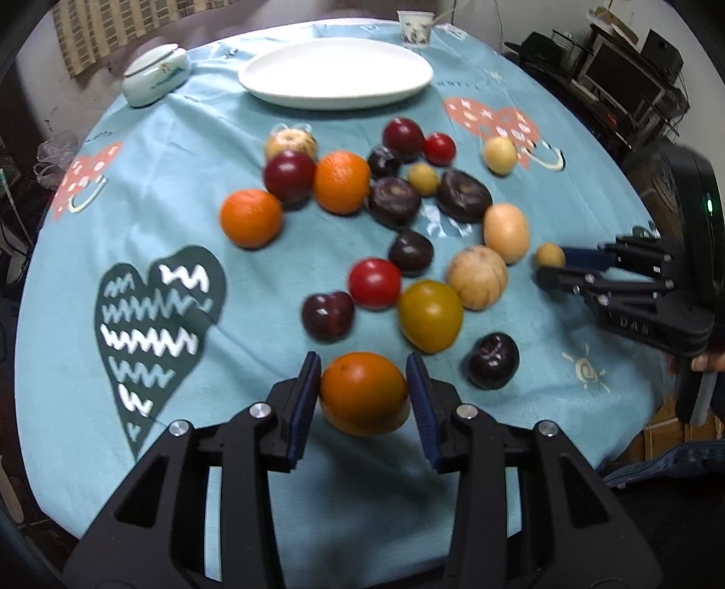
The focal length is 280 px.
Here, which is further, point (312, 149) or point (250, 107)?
point (250, 107)

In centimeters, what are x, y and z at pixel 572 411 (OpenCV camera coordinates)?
(13.4, 7.9, 12.7)

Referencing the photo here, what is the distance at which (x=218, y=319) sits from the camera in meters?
0.16

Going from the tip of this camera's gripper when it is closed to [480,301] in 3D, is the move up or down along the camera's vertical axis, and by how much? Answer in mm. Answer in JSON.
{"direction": "up", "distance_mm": 26}

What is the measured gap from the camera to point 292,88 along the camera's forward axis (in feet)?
0.92

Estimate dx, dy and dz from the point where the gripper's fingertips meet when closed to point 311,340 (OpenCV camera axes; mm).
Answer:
(-31, -3, 33)

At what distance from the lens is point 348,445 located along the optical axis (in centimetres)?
13.6

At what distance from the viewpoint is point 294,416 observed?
3.06 inches

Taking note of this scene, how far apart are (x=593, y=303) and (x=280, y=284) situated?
20.2 cm

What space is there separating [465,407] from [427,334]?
0.227ft

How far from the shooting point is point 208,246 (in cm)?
18.6

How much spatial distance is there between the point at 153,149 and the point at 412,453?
39.4 centimetres

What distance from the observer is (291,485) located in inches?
4.85

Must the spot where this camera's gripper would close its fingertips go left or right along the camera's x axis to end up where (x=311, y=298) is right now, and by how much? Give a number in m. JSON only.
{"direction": "left", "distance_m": 0.028}

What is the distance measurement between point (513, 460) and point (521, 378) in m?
0.12

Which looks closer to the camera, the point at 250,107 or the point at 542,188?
the point at 542,188

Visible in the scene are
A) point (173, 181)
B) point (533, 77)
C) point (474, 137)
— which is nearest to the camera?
point (173, 181)

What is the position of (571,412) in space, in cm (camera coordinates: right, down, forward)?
(13.3, 8.0, 12.6)

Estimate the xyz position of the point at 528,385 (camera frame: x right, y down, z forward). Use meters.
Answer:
(0.113, 0.067, 0.157)

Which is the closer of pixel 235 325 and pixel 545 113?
pixel 235 325

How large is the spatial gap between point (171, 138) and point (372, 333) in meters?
0.32

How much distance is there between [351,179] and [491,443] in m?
0.17

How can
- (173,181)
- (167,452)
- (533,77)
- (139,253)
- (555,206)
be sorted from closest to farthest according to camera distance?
(167,452)
(139,253)
(173,181)
(555,206)
(533,77)

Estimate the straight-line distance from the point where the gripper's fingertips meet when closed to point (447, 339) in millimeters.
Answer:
50

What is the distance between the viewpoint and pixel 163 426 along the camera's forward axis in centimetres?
13.0

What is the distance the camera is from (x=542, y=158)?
26.4 cm

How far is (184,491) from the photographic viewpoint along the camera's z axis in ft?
0.14
